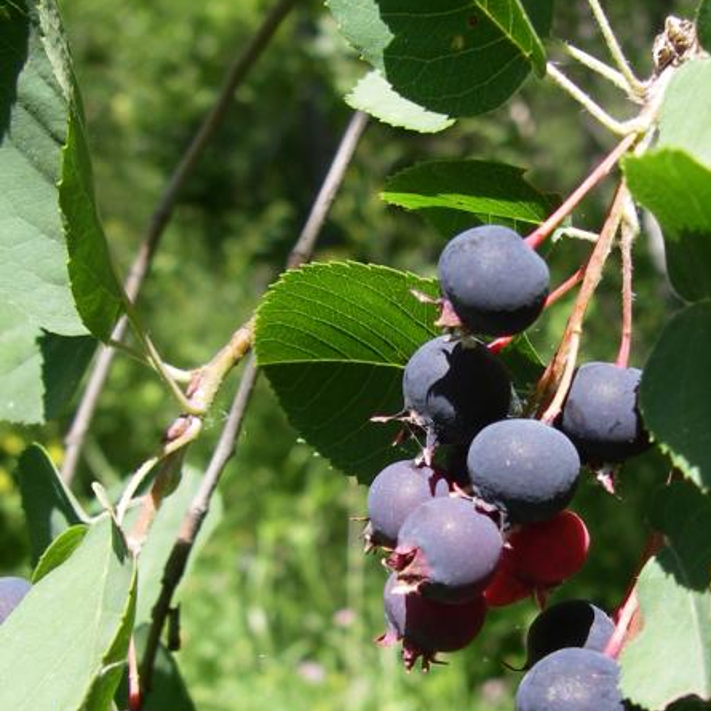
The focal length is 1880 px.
For my lab report, what is the width of the blue berry seen at (x=523, y=468) (cm)? Leave out the unit.
1.1

Please tell me the depth of the ripe blueberry-like fruit seen at (x=579, y=705) as seen from the camera. (in cm) Leave out the unit.
17.9

camera to the blue berry seen at (x=523, y=468) distance pls
(in cm) Leave out the unit.
17.9

Estimate how far the ripe blueberry-like fruit seen at (x=579, y=705) lies from the blue berry seen at (x=523, y=468) in the physical scene. (in cm) Leave out the unit.
2.3

